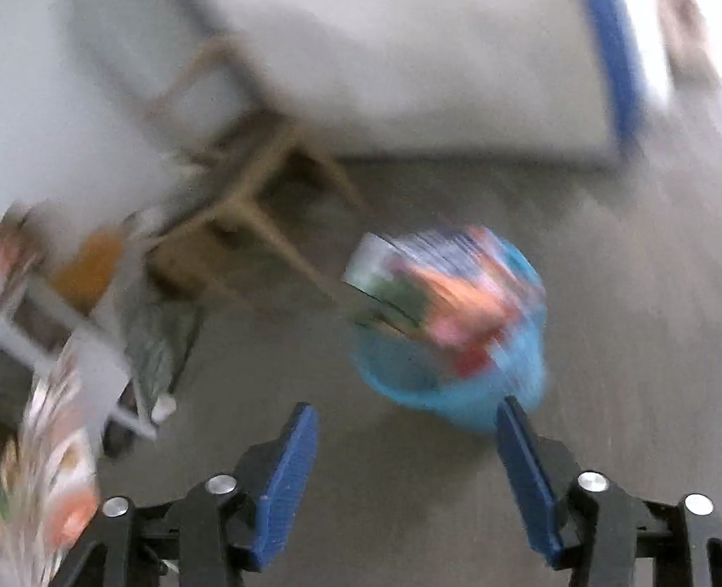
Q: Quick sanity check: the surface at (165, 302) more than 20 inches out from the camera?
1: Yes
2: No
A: 1
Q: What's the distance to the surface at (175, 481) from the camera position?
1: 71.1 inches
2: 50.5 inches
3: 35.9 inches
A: 3
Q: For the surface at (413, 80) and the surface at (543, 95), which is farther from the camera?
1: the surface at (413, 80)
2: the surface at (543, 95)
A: 1
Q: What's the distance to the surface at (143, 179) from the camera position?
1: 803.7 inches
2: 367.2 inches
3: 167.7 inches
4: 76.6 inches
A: 4
